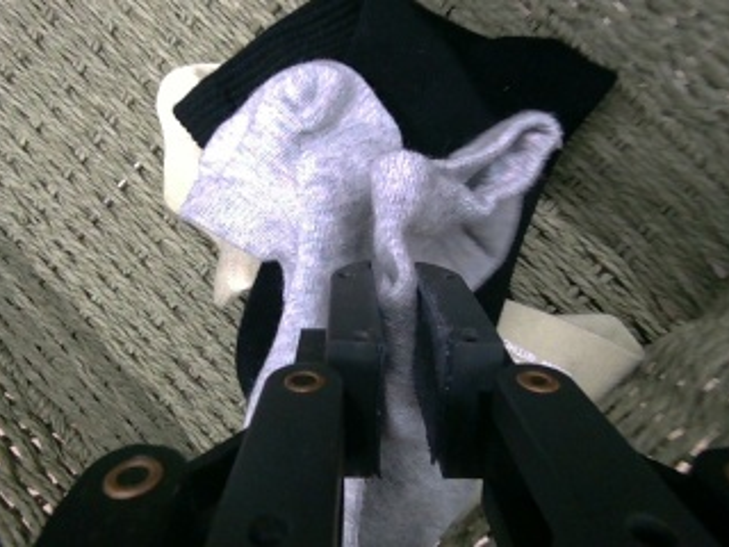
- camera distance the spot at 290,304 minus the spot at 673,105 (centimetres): -5.3
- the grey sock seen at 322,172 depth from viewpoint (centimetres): 12.4
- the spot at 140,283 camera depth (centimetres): 20.3
